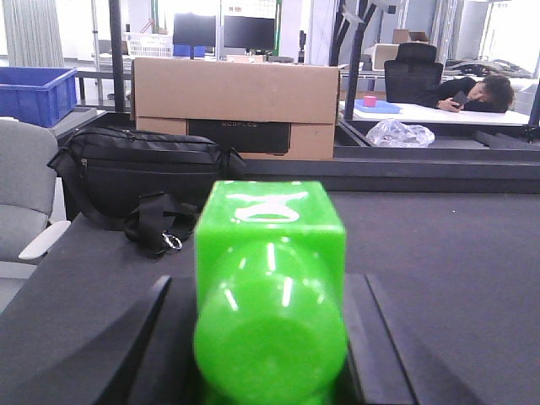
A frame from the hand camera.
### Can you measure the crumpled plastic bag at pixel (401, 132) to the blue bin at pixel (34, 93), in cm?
134.5 cm

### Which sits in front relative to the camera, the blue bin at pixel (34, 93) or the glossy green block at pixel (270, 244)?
The glossy green block

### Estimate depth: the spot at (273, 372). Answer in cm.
7.2 cm

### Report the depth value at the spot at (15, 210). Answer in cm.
112.1 cm

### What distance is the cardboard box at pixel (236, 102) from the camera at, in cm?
92.2 cm

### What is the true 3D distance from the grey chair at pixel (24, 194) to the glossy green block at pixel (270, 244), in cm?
121.0 cm

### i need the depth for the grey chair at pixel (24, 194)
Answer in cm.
111.9 cm

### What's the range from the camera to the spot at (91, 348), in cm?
7.7 cm

